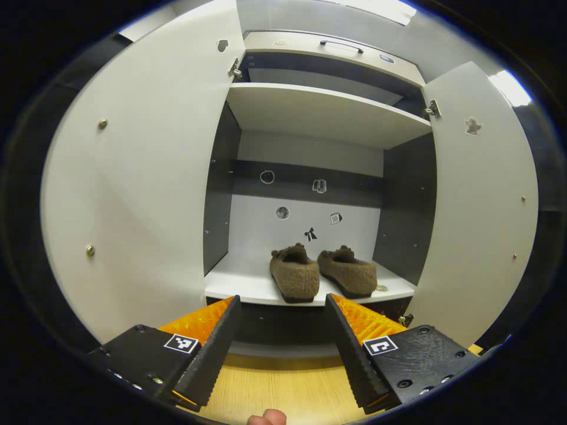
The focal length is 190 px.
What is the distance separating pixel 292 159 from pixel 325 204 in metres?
0.214

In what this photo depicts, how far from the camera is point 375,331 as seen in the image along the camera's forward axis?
0.081 meters

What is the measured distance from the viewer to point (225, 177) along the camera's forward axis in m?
0.536

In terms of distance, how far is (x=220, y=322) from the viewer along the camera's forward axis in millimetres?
97

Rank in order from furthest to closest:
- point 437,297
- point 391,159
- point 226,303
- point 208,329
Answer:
point 391,159 → point 437,297 → point 226,303 → point 208,329

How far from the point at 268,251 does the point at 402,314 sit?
1.712 ft

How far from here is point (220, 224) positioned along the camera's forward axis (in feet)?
1.783

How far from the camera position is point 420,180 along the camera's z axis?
40.7cm

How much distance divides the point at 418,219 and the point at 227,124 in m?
0.599

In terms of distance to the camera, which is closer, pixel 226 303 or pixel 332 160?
pixel 226 303

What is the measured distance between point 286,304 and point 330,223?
0.406 meters

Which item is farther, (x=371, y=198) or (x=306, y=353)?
(x=371, y=198)

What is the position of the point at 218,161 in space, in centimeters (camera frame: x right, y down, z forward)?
(-16.5, -14.6, 44.2)

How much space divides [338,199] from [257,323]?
22.54 inches

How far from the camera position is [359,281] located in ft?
1.084

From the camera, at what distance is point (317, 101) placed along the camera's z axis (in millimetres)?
364

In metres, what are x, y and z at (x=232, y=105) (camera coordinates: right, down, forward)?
(-0.140, -0.325, 0.420)

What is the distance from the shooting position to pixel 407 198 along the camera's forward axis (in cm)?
47.2

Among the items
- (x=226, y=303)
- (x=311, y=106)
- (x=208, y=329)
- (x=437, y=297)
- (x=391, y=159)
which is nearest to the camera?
(x=208, y=329)

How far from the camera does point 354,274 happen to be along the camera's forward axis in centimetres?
34.1

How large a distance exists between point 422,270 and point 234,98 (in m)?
0.684

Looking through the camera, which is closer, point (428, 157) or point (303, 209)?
point (428, 157)

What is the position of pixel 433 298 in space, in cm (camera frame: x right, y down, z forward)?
(34.3, 22.6, 28.6)
